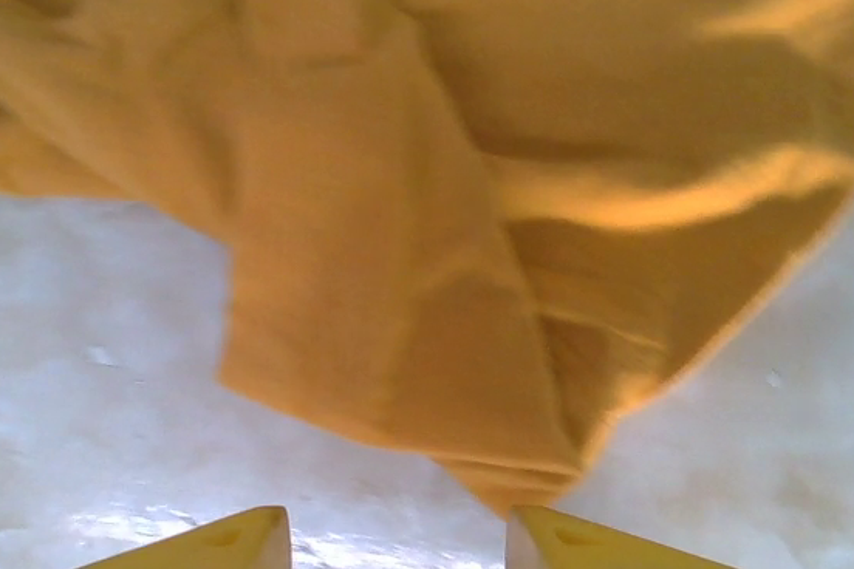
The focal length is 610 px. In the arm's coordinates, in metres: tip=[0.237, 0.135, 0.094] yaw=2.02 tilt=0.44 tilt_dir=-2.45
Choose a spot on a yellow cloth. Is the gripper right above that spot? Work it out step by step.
Yellow cloth: at (506, 167)
Spot straight below the gripper: (425, 437)
Gap right in the picture ≈ 0.021 m
Gap up in the picture ≈ 0.071 m
Picture right, in the arm's axes = (cos(yaw), sin(yaw)) = (cos(2.02), sin(2.02)) = (-0.434, 0.901)
Picture up, in the arm's axes = (-sin(yaw), cos(yaw)) = (-0.901, -0.434)
Move = gap right * picture right + gap up * picture up = 0.021 * (-0.434, 0.901) + 0.071 * (-0.901, -0.434) = (-0.073, -0.012) m
Target = tip + move = (0.237, 0.135) + (-0.073, -0.012) = (0.164, 0.123) m
Length of the move = sqrt((-0.073)^2 + (-0.012)^2) = 0.074 m
Lined up (within 0.02 m)? 0.074 >= 0.02, so no
